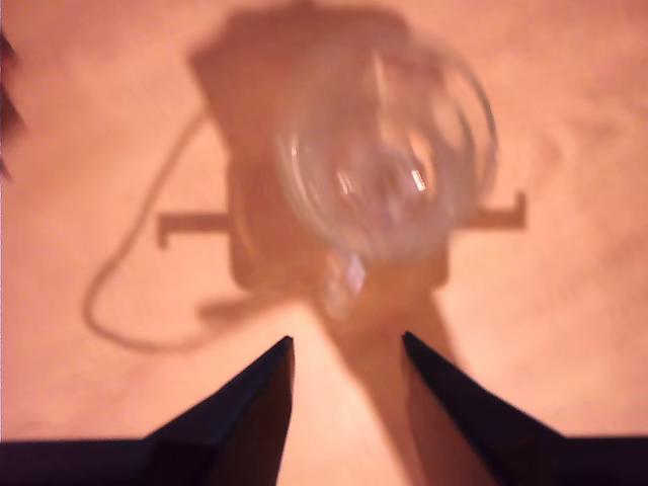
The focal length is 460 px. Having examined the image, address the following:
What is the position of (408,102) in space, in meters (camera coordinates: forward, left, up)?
(0.245, -0.039, 0.080)

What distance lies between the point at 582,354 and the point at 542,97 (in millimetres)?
136

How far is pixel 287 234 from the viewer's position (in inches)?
10.03

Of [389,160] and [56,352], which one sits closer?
[389,160]

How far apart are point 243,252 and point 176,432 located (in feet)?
0.595

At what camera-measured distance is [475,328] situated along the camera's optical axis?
24.6 centimetres

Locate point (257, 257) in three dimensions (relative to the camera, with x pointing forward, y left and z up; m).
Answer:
(0.257, 0.044, -0.003)

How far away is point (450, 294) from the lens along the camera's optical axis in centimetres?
24.7

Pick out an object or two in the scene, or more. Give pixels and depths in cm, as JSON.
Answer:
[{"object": "blurred cup", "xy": [390, 173], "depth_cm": 24.7}]

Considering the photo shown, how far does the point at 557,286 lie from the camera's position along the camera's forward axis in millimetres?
241

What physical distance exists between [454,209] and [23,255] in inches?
9.85

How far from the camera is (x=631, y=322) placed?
0.237 m

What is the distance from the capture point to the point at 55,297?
0.888ft

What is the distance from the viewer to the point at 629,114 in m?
0.234

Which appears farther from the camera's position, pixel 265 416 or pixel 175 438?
pixel 265 416

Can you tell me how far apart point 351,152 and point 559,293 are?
13.2cm

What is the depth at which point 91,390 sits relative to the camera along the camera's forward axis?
0.885 feet

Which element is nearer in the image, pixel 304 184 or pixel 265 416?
pixel 265 416
